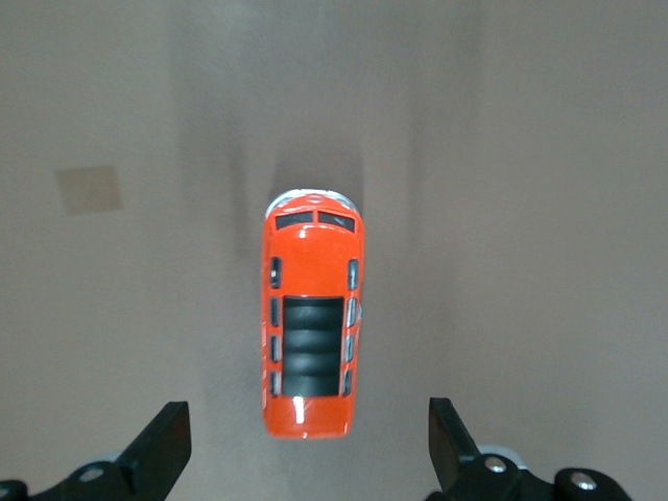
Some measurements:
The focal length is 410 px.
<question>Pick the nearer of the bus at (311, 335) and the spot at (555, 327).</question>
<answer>the bus at (311, 335)</answer>
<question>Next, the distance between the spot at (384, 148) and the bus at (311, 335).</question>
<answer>10.7 cm</answer>
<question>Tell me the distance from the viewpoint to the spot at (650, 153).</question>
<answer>23.3 cm</answer>
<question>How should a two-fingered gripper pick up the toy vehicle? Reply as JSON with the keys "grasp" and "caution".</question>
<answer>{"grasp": "Close the fingers on its two long sides, near the middle", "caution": "Grip gently and lift straight up, as it may roll if pushed along its length"}</answer>
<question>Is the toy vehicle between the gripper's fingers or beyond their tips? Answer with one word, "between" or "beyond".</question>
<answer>Beyond</answer>
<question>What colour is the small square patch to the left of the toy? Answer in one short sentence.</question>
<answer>The patch is tan.</answer>
